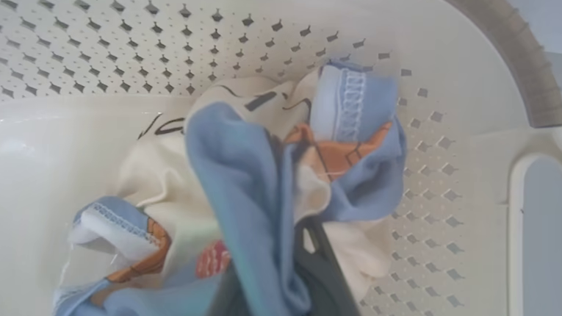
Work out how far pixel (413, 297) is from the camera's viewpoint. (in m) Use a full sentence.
Along the camera's viewing axis, pixel (413, 297) is 0.17 m out.
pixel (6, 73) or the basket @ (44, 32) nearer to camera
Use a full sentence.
In the depth comparison of pixel (6, 73) and the basket @ (44, 32), the closer one is the basket @ (44, 32).
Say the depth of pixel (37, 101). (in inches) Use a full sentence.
Looking through the camera, pixel (37, 101) is about 8 in away.
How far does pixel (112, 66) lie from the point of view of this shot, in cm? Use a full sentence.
In this image, the depth of pixel (112, 66) is roughly 16 cm.
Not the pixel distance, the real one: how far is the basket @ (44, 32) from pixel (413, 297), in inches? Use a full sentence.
In the real scene, the basket @ (44, 32) and pixel (413, 297) are separated by 8 in, point to point.
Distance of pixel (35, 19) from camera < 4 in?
No
